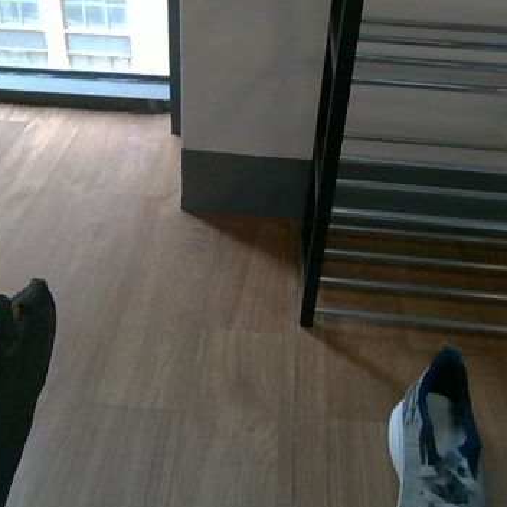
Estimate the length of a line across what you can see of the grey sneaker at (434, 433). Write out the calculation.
Actual size ≈ 8.9 cm
Edge pixels: (389, 437), (476, 430)
Size in the image = √((476 - 389)² + (437 - 430)²) = 87 px
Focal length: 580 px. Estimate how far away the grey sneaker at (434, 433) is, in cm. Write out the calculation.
Depth = focal length × actual size / size in the image = 580 × 8.9 / 87 = 59.3 cm
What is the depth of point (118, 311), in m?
0.765
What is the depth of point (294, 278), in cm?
82.1
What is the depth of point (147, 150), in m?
1.120
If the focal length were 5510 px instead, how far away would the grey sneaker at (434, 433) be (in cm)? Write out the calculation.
Depth = focal length × actual size / size in the image = 5510 × 8.9 / 87 = 563.7 cm
